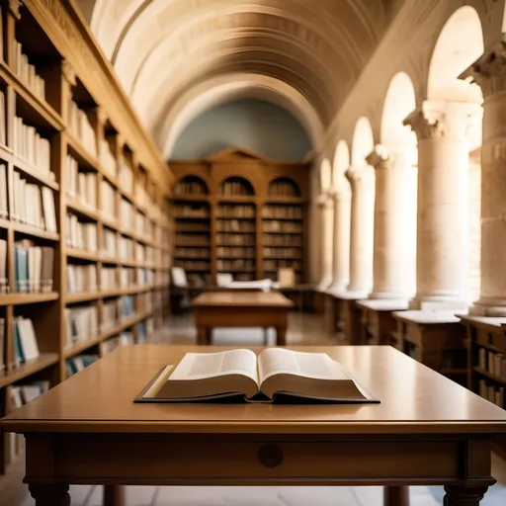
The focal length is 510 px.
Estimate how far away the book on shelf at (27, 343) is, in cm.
336.5
